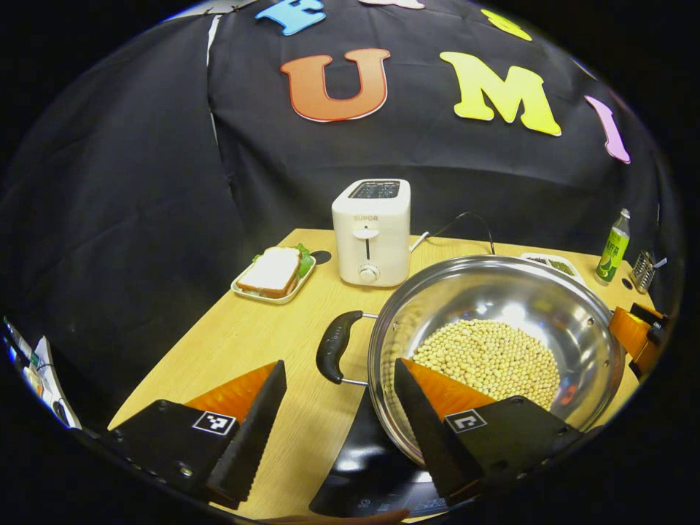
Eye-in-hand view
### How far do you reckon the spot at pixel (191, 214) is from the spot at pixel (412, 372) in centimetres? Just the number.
68.3

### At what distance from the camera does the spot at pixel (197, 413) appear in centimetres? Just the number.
5.9

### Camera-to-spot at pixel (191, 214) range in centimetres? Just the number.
53.9

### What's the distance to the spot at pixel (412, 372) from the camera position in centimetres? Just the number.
12.1

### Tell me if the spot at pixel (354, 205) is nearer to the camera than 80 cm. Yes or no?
yes

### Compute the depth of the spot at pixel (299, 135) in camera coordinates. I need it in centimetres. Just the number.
54.9

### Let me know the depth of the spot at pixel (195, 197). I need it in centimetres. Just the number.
53.5

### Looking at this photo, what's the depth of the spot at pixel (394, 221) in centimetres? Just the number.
32.2

